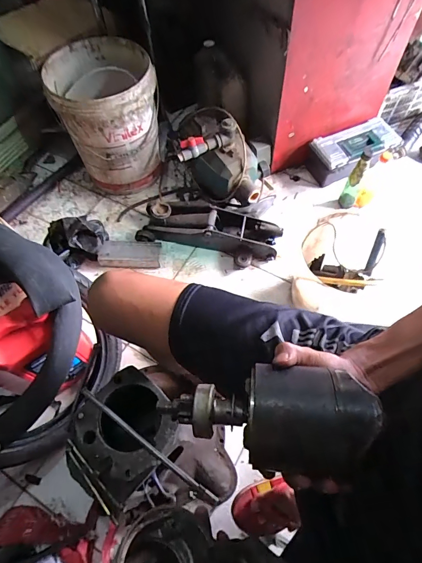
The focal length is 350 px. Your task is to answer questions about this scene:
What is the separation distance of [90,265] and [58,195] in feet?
1.05

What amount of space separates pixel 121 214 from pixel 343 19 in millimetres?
811

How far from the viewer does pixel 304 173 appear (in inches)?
46.64

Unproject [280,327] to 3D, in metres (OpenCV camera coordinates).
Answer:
(0.081, 0.053, 0.399)

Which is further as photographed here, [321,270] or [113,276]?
[321,270]

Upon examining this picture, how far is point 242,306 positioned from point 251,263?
24.98 inches

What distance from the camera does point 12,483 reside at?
79.8 cm

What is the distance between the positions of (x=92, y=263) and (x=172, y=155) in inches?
19.38

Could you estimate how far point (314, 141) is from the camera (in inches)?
45.05

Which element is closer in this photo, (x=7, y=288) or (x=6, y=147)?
(x=7, y=288)

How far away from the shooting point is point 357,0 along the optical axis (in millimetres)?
814

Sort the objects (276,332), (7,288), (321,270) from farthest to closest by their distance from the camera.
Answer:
(321,270)
(7,288)
(276,332)

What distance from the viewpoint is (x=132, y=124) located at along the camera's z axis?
974mm

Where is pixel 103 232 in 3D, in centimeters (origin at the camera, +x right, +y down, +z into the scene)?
(-31.5, -14.2, 101.3)

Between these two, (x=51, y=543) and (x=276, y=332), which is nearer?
(x=276, y=332)

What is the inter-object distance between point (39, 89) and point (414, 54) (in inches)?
48.77

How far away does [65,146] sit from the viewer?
1242mm

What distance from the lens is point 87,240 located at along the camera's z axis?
97.6cm

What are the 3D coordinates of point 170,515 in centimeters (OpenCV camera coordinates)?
(-3.6, 20.5, 30.3)

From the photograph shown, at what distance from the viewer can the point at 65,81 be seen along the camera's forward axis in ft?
3.50

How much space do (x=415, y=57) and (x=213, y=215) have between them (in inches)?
34.65

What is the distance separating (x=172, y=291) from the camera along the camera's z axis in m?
0.45

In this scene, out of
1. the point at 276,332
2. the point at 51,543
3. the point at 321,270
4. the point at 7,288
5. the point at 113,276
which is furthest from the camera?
the point at 321,270
